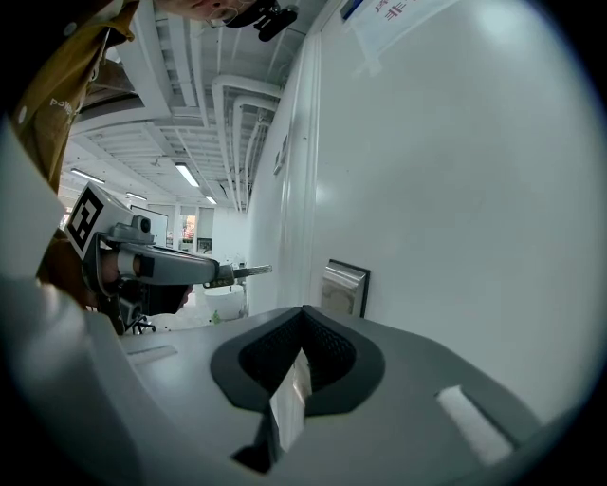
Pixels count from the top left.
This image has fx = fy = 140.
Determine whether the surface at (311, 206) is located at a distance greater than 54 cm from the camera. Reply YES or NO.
NO

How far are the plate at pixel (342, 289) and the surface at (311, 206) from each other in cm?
15.8 cm

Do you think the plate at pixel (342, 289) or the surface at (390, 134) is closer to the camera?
the surface at (390, 134)

